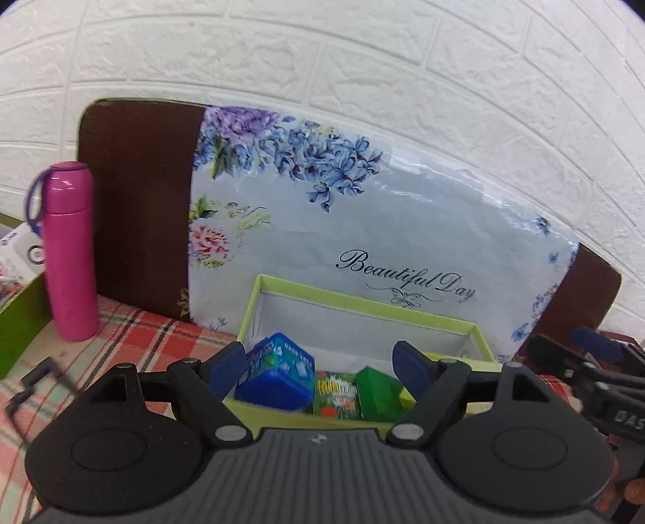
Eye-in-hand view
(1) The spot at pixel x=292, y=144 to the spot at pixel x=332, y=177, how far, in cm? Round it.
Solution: 5 cm.
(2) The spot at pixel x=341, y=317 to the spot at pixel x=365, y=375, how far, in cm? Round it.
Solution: 7 cm.
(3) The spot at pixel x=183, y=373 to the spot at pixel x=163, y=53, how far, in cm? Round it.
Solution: 30 cm.
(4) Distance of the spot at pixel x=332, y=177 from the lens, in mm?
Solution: 262 mm.
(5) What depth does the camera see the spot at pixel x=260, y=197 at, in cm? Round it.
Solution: 27 cm.
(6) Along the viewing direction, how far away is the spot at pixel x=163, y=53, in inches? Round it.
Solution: 8 in.
